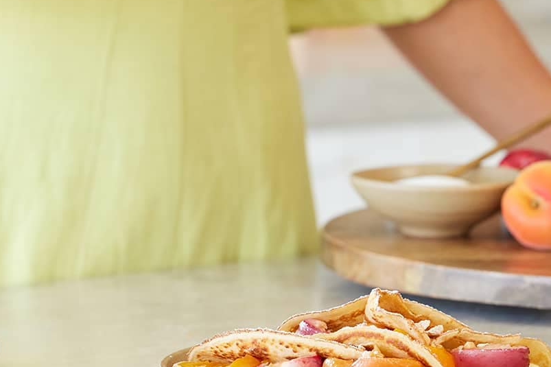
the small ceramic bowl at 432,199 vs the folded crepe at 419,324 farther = the small ceramic bowl
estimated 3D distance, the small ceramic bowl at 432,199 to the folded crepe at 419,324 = 14.0 in
